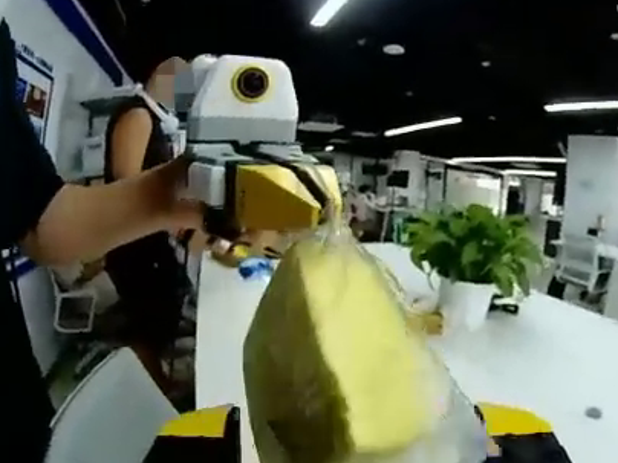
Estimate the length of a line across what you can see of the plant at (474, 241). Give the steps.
Real size ≈ 18.4 cm
Edges: (463, 281), (484, 207)
Size in pixels = sqrt((484 - 463)^2 + (281 - 207)^2) = 77 px
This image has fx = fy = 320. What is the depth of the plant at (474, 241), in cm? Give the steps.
Depth = focal length * real size / size in pixels = 320 * 18.4 / 77 = 76.5 cm
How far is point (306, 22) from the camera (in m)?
2.438
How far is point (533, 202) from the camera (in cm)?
489.1
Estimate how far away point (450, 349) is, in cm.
69.0
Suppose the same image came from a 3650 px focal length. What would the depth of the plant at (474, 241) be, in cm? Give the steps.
Depth = focal length * real size / size in pixels = 3650 * 18.4 / 77 = 872.2 cm
